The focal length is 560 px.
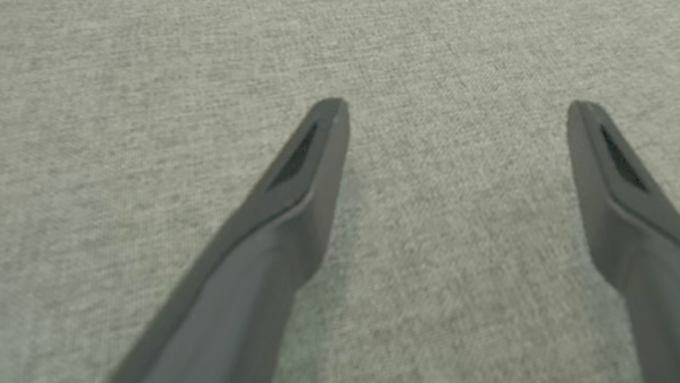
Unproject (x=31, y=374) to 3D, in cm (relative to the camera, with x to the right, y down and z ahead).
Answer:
(-4.4, 2.6, 9.3)

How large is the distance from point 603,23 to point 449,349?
0.360 feet

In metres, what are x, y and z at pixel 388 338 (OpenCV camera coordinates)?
(0.008, 0.023, 0.092)

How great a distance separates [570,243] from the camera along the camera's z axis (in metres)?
0.100

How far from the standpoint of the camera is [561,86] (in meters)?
0.128

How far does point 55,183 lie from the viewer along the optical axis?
0.117 metres

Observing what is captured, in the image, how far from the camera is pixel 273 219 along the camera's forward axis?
0.261 feet

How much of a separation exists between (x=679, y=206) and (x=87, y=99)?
130 millimetres

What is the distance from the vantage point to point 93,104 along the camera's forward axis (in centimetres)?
13.1

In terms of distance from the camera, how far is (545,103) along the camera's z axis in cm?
12.4

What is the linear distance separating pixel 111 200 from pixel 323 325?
0.159ft

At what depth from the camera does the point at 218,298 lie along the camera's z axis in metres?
0.071

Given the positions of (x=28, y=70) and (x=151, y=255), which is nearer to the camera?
(x=151, y=255)

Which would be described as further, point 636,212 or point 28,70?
point 28,70

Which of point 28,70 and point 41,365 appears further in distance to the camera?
point 28,70

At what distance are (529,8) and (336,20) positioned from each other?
58 mm

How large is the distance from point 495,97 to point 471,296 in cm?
5.2

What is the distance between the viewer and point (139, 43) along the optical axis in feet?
0.484

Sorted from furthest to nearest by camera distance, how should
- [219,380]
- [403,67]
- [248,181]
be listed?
[403,67]
[248,181]
[219,380]

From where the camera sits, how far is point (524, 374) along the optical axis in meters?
0.087

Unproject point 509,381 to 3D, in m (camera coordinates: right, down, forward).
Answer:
(0.026, 0.029, 0.086)

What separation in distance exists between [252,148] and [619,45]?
0.101 meters

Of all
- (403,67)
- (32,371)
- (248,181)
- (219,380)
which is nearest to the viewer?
(219,380)
